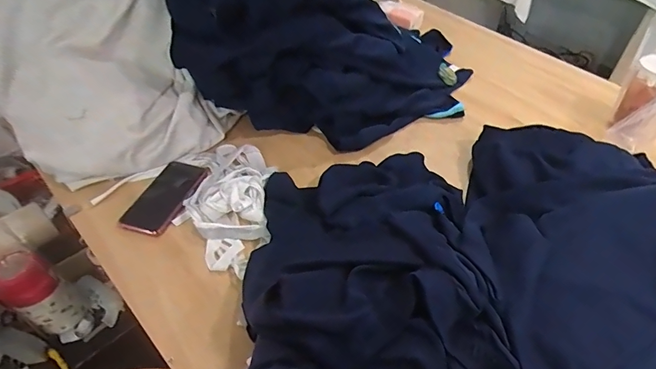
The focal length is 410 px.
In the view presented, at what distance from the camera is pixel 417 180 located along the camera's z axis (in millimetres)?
691

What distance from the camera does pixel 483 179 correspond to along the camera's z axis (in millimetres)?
702

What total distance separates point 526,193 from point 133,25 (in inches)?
30.78

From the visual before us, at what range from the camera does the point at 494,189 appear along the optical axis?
666 millimetres

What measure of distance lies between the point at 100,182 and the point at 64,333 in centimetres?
39.5

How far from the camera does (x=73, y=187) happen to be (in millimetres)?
772

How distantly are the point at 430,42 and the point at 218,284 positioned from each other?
0.844m

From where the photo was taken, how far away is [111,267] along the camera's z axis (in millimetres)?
665

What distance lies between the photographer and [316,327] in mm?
444

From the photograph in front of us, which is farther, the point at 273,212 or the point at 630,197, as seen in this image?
the point at 273,212

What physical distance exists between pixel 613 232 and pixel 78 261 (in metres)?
1.086

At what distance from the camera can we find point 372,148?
2.796 feet

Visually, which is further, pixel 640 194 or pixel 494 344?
pixel 640 194

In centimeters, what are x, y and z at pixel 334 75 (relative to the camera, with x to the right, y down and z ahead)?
(1.4, -20.6, 78.3)

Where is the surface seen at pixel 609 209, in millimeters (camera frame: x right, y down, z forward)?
(379, 34, 525)

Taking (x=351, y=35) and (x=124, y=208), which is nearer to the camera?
(x=124, y=208)

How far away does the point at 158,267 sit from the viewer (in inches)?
25.92

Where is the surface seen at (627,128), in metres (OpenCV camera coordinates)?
(0.597, -0.112, 0.780)

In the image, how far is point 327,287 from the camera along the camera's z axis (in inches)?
19.40

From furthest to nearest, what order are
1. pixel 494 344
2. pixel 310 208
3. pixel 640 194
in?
pixel 310 208 > pixel 640 194 > pixel 494 344

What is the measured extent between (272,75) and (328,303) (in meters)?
0.449

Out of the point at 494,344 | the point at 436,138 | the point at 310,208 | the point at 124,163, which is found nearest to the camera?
the point at 494,344

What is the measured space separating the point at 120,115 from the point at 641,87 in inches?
39.63
